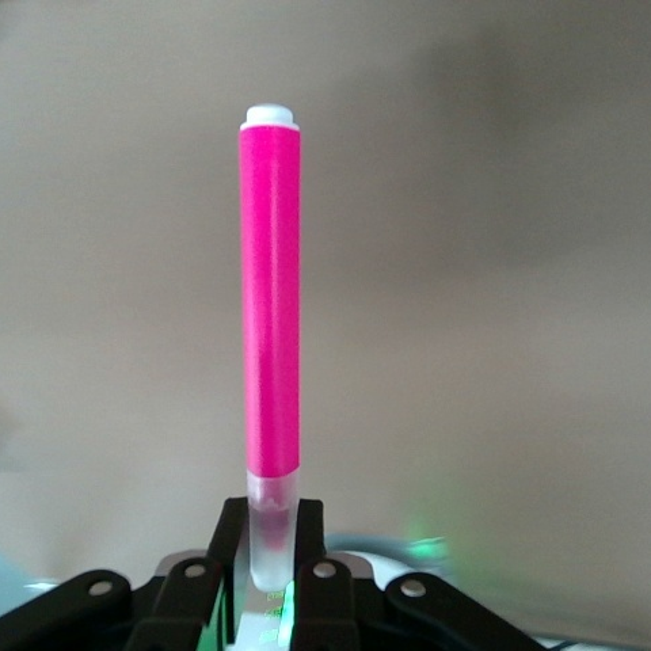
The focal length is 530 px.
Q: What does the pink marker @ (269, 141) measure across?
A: 1.4 centimeters, roughly.
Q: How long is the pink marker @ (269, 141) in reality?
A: It comes to about 12.7 centimeters.
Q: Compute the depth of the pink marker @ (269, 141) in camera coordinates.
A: That's 11.9 centimeters.
